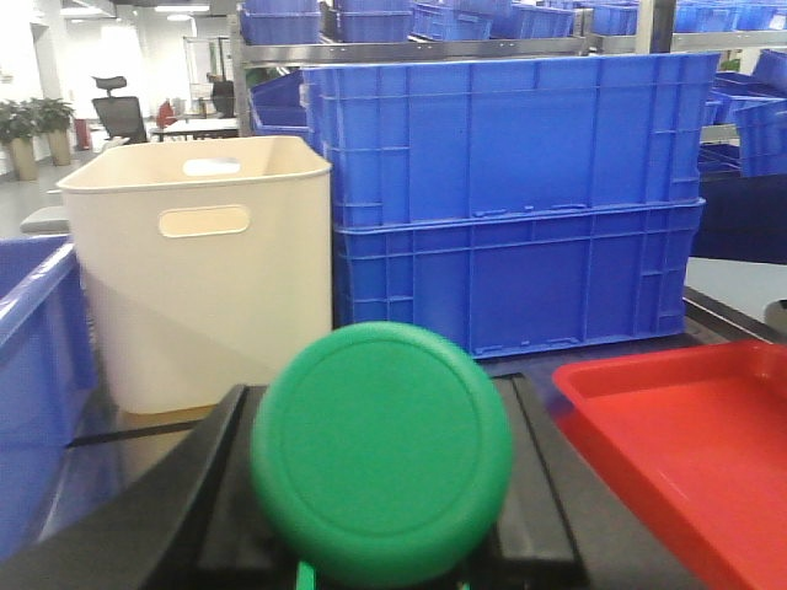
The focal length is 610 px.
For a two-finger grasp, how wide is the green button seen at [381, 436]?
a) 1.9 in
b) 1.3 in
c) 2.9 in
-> b
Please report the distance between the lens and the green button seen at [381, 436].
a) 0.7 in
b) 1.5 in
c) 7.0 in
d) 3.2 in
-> d
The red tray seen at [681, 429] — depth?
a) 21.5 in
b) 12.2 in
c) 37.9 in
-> a
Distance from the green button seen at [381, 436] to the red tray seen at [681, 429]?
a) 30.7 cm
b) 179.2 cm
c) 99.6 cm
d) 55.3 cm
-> d
